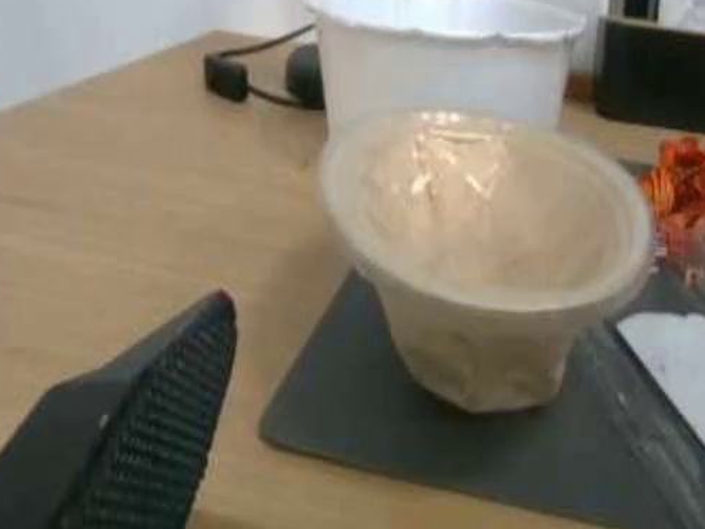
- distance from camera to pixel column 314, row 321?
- 355mm.
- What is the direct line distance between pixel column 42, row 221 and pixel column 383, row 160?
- 211mm.
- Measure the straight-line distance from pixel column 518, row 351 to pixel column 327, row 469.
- 79mm.
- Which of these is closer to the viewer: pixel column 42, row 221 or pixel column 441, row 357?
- Pixel column 441, row 357.
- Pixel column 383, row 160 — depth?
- 368mm.
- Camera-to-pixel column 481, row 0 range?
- 635mm.
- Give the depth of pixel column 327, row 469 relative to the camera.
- 269mm.
